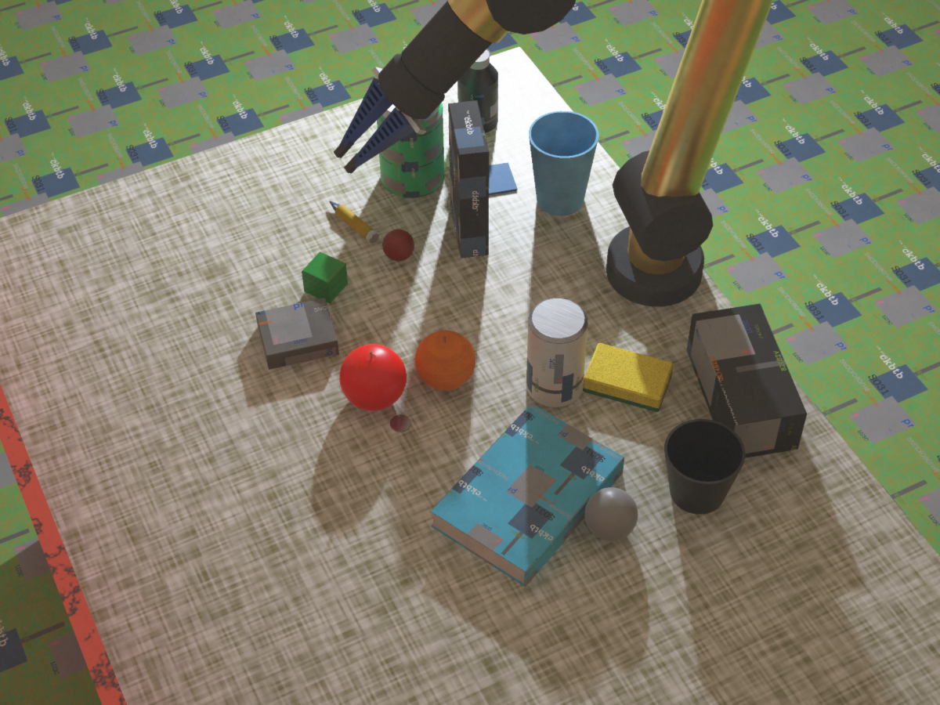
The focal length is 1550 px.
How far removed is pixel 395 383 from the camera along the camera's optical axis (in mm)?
1742

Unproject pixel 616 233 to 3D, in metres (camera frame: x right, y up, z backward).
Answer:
(0.186, 0.151, -1.962)

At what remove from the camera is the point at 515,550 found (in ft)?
5.32

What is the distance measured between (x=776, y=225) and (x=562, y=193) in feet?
3.60

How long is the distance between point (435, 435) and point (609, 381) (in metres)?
0.21

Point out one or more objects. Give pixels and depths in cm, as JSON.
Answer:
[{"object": "cup", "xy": [562, 172], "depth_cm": 191.2}]

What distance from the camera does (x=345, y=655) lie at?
1578mm

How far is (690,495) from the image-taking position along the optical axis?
1.65 meters

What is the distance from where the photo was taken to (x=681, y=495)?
1663 mm

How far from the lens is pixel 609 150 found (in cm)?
307.7

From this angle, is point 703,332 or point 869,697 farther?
point 703,332

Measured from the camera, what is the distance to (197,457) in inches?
68.50

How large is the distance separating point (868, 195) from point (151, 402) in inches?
66.51

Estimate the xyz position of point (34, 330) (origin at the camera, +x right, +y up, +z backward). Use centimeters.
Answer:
(-52.4, 2.7, -186.4)

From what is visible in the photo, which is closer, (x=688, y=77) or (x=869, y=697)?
(x=869, y=697)

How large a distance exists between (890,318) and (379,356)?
1.35 meters

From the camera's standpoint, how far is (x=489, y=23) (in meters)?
1.51

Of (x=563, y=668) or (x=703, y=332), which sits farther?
(x=703, y=332)
